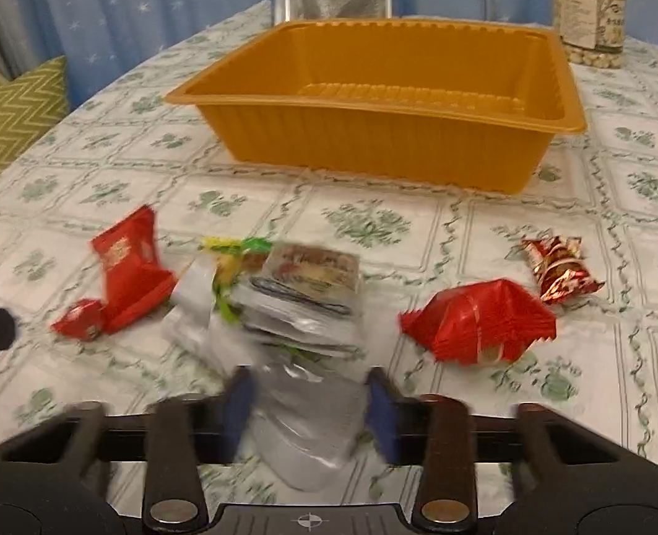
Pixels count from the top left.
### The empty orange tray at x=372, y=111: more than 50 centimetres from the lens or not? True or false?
false

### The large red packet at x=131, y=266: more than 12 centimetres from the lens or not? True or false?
true

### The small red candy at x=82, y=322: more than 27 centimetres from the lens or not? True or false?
false

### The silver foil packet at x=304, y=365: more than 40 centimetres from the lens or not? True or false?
false

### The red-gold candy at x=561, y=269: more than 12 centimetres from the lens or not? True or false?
true

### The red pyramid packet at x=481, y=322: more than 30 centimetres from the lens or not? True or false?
false

